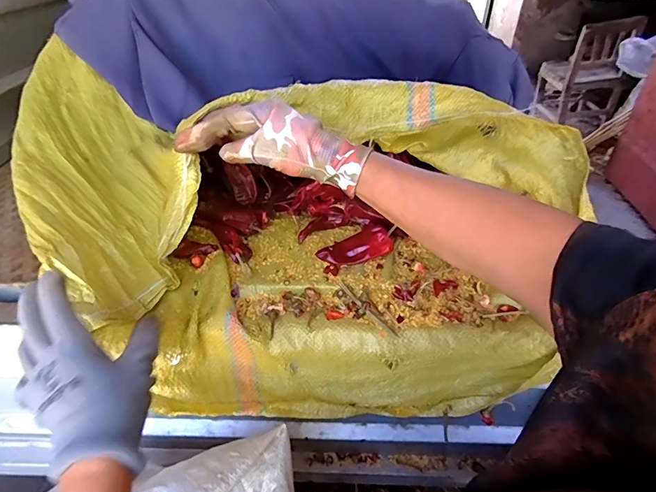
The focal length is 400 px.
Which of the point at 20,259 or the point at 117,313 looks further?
the point at 20,259

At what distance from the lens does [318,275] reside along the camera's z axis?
486 millimetres

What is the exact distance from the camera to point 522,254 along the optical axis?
1.027 ft

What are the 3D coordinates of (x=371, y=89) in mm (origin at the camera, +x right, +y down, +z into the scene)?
(49, -175, 454)

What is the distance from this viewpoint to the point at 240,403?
445 millimetres

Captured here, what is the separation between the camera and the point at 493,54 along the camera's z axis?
60.8 cm

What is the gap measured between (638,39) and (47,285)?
2.172 meters

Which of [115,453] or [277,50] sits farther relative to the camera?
[277,50]

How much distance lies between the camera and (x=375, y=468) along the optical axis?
0.585 metres

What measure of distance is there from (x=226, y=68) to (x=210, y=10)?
8.0cm

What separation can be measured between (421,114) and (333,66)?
0.195 m

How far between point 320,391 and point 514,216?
0.303m

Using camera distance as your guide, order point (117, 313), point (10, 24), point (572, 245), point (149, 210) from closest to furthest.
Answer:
1. point (572, 245)
2. point (117, 313)
3. point (149, 210)
4. point (10, 24)

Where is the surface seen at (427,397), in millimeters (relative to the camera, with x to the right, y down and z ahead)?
(120, 182, 483)

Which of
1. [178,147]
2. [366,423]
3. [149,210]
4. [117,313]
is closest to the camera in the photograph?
[178,147]

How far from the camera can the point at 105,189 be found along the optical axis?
532mm

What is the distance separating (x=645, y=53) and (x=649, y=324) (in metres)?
2.007

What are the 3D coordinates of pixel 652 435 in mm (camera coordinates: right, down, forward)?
(182, 106, 224)

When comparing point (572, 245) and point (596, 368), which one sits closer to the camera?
point (596, 368)

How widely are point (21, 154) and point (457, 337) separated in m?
0.578

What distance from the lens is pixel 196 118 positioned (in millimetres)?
381

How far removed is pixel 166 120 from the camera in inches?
22.41

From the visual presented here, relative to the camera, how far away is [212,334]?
0.444 metres
